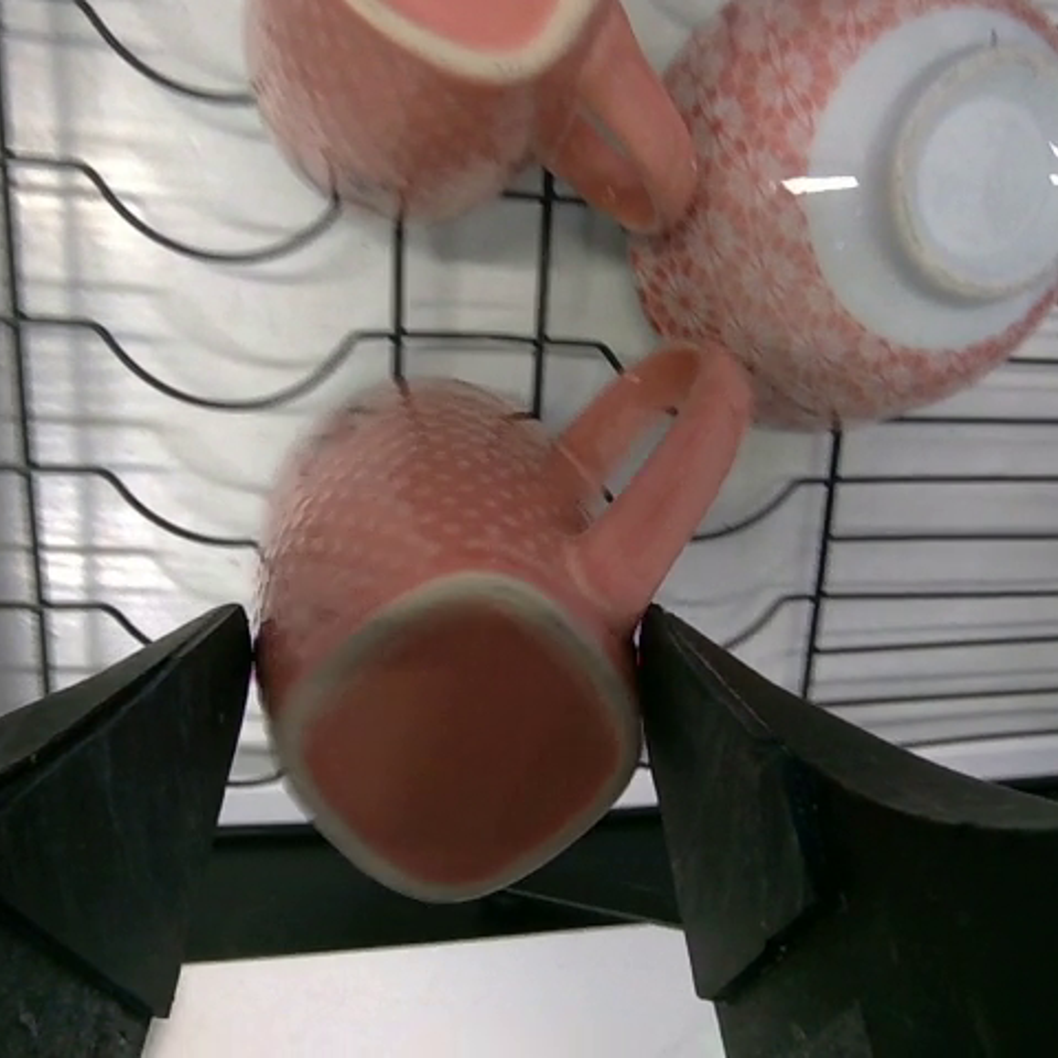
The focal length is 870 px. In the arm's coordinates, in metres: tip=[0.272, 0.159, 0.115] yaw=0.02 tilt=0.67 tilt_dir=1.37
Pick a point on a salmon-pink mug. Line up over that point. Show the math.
Salmon-pink mug: pixel (450, 607)
Where the gripper would land: (440, 632)
Gap right in the picture ≈ -0.002 m
Gap up in the picture ≈ 0.014 m
Picture right, in the arm's axes = (cos(yaw), sin(yaw)) = (cos(0.02), sin(0.02)) = (1.000, 0.020)
Picture up, in the arm's axes = (-sin(yaw), cos(yaw)) = (-0.020, 1.000)
Move = gap right · picture right + gap up · picture up = -0.002 · (1.000, 0.020) + 0.014 · (-0.020, 1.000) = (-0.002, 0.014) m
New position = tip + move = (0.272, 0.159) + (-0.002, 0.014) = (0.270, 0.173) m
Distance to move = √((-0.002)² + 0.014²) = 0.014 m
Lined up to begin with (within 0.02 m)? 0.014 < 0.02, so yes
